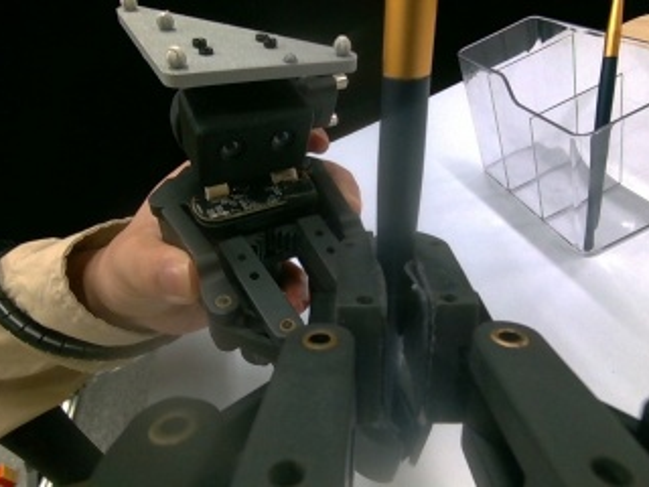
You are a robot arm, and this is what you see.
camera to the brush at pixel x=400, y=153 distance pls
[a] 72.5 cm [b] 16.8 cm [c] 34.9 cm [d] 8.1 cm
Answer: [d] 8.1 cm
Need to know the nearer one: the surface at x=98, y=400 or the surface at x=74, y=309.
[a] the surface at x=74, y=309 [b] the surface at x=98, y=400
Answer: [a] the surface at x=74, y=309
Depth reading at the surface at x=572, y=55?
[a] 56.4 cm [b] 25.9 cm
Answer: [b] 25.9 cm
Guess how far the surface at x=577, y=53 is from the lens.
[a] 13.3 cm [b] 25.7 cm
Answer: [b] 25.7 cm
